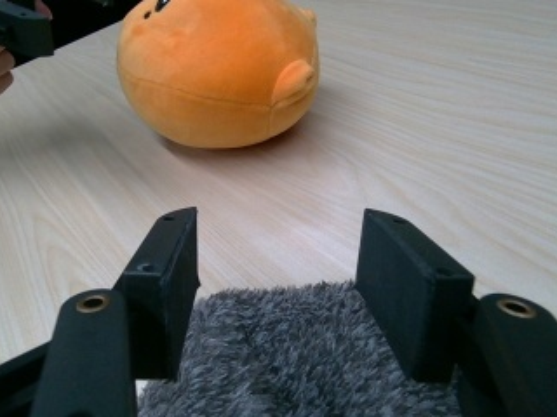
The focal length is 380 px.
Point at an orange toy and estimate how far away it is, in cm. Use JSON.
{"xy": [218, 56], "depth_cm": 22.4}
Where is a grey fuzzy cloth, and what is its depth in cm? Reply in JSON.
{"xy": [289, 357], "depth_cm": 14.8}
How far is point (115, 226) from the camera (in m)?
0.256
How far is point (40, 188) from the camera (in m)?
0.307
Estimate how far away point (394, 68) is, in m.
0.334
